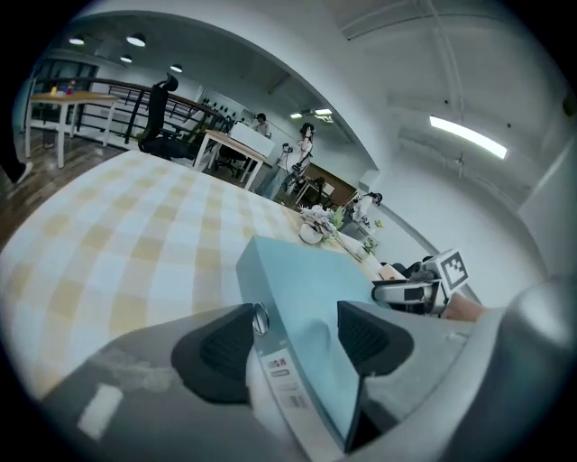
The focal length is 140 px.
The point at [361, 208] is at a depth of 245.0 cm.
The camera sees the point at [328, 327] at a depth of 10.4 cm.
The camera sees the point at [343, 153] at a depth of 409.8 cm.
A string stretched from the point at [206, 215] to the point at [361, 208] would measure 270.9 cm.
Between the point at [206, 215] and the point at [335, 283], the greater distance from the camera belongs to the point at [206, 215].
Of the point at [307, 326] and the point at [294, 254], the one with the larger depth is the point at [294, 254].
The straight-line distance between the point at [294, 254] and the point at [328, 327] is 8.9 cm.
